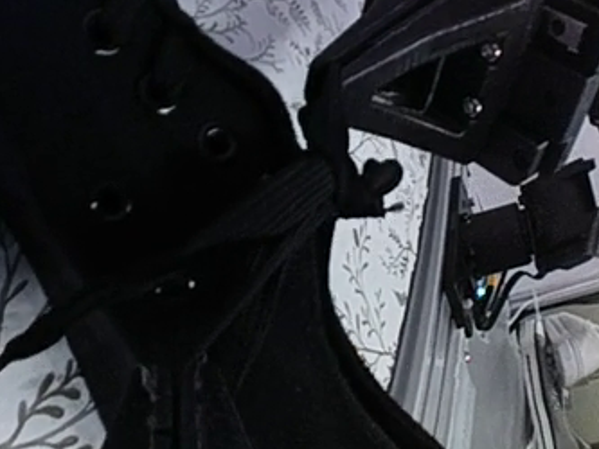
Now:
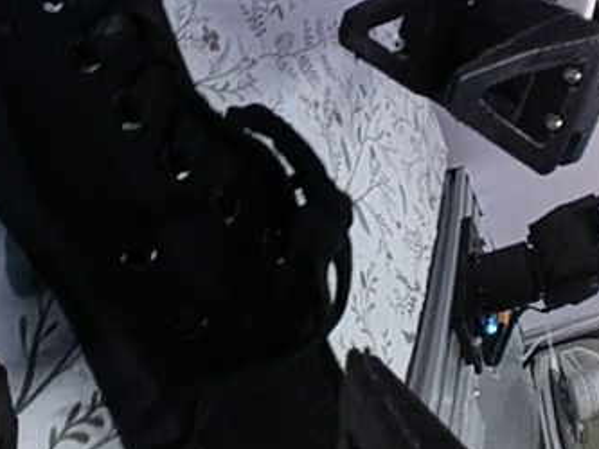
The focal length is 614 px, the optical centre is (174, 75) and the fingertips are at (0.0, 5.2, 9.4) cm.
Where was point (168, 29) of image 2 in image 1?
out of view
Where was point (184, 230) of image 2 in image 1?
[165, 177]
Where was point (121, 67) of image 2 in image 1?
out of view
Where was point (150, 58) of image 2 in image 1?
out of view
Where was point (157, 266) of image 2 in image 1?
[134, 218]
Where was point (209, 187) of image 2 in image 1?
[197, 125]
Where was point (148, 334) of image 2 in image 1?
[126, 296]
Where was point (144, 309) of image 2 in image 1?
[122, 267]
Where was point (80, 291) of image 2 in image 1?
[48, 244]
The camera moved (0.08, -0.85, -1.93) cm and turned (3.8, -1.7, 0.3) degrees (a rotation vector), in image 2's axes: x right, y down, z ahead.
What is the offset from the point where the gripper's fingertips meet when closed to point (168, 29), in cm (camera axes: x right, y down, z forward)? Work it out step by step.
In image 1: out of view, so can't triangulate
Depth ≈ 17.1 cm
Right of the camera = (x − centre x) × depth ÷ focal length = (168 − 174) × 17.1 ÷ 614 = -0.2 cm
Down from the camera = (y − centre y) × depth ÷ focal length = (29 − 75) × 17.1 ÷ 614 = -1.3 cm
Offset = (right, down, depth) − fingertips = (-0.2, -1.3, 17.1) − (0.0, 5.2, 9.4) = (-0.2, -6.5, 7.7) cm
Would the fingertips close on that exact spot? no
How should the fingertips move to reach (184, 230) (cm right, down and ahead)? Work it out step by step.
In image 1: (165, 177)
Lens distortion: too large to triangulate
Depth ≈ 13.8 cm
Right of the camera = (x − centre x) × depth ÷ focal length = (184 − 174) × 13.8 ÷ 614 = 0.2 cm
Down from the camera = (y − centre y) × depth ÷ focal length = (230 − 75) × 13.8 ÷ 614 = 3.5 cm
Offset = (right, down, depth) − fingertips = (0.2, 3.5, 13.8) − (0.0, 5.2, 9.4) = (0.2, -1.7, 4.4) cm
Would the fingertips close on that exact spot? no
